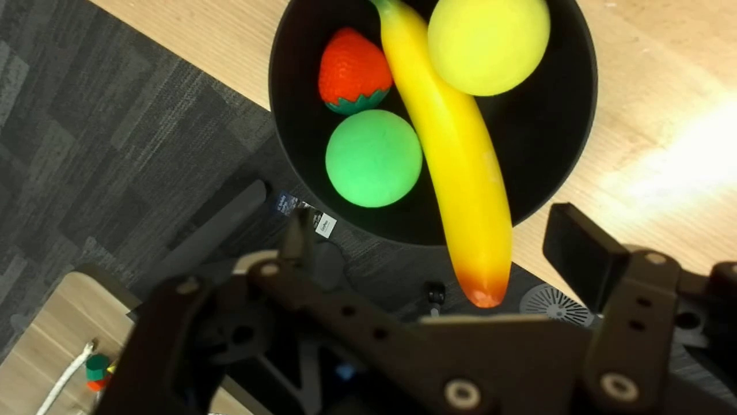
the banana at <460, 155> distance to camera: 222 millimeters
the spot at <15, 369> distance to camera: 1005 millimeters
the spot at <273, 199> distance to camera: 1355 millimeters
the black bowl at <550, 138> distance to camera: 236 millimeters
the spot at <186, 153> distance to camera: 1381 millimeters
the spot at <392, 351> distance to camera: 80 millimeters
